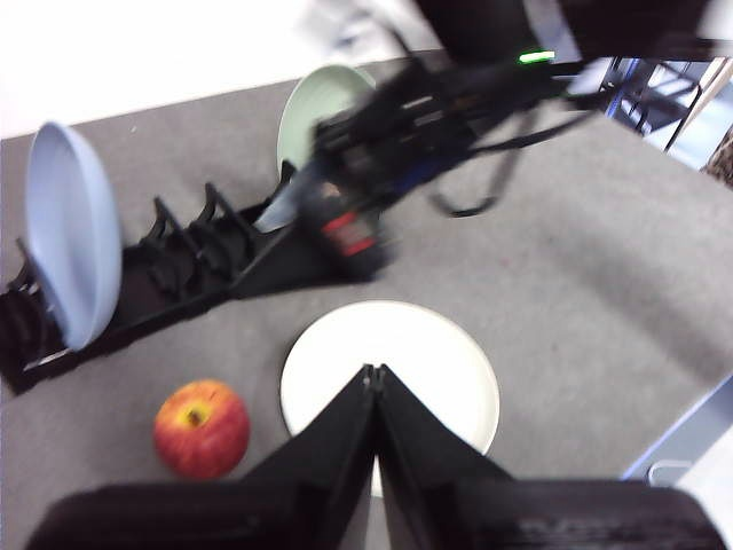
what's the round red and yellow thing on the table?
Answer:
an apple
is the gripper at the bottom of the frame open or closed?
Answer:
closed, fingertips together
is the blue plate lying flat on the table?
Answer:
no, it's standing upright in the black rack
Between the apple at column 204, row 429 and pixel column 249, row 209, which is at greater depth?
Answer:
The more distant is pixel column 249, row 209.
